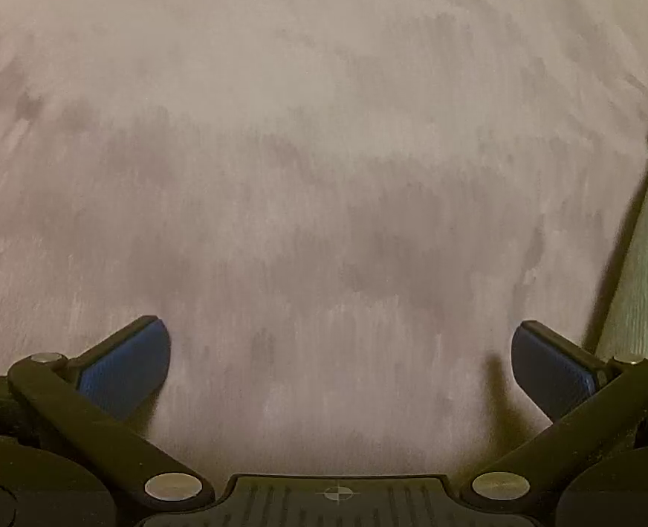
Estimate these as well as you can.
### what is distance between pixel (189, 351) and pixel (370, 138)
(in meters) Use a full sentence.
The Euclidean distance from pixel (189, 351) to pixel (370, 138) measures 0.106 m.

### Estimate how far from the lens pixel (417, 70) is. (in meters) Use a full sentence.
Pixel (417, 70) lies at roughly 0.234 m from the camera.

### What's farther from the viewpoint: pixel (639, 81) or pixel (298, 444)? Use a full sentence.
Comparing how far pixel (639, 81) and pixel (298, 444) are from the camera, the farther is pixel (639, 81).

### Please tell me the depth of pixel (70, 366) as seen from the camera. (in meters) Use a full sentence.
Pixel (70, 366) appears at a camera distance of 0.098 m.

